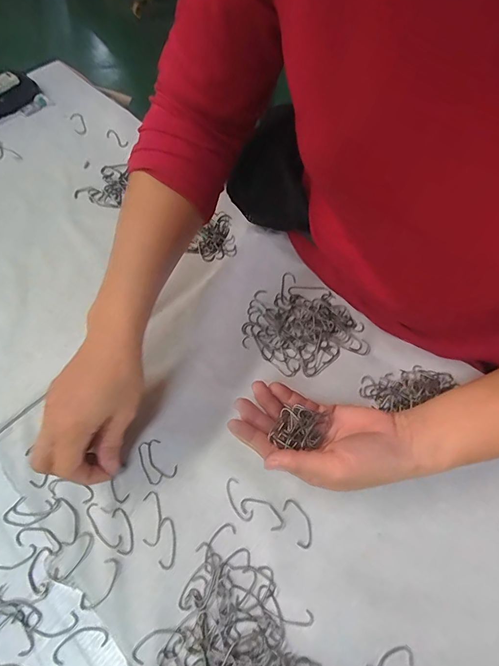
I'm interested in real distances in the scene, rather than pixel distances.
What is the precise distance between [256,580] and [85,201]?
1.483ft

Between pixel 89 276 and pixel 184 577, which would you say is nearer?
pixel 184 577

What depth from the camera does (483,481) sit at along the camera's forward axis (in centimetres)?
33.0

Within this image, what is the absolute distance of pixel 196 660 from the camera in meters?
0.265

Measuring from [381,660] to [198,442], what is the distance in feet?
0.688

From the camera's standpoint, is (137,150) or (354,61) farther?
(137,150)

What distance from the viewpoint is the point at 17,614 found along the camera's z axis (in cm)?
27.5

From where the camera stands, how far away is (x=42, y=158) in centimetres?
51.4

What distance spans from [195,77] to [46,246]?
0.267 metres

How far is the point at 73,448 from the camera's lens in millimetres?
273

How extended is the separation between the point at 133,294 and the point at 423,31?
0.233 m

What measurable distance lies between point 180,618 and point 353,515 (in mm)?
155

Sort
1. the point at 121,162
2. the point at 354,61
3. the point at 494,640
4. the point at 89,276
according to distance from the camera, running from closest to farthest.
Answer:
1. the point at 354,61
2. the point at 494,640
3. the point at 89,276
4. the point at 121,162

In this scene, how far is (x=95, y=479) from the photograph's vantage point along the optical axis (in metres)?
0.297

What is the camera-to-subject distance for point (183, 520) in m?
0.308

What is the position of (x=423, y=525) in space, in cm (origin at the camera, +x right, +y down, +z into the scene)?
(14.4, 15.9, 31.2)

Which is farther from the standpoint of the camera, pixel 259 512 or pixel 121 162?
pixel 121 162

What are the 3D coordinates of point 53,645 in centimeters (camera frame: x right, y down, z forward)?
(-14.2, 22.7, 26.8)

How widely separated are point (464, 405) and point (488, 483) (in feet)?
0.314

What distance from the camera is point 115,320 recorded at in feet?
0.956

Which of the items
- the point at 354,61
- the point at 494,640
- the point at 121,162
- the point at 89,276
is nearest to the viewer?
the point at 354,61

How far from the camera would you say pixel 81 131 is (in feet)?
1.777

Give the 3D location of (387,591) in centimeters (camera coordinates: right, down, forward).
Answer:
(10.6, 19.9, 28.9)
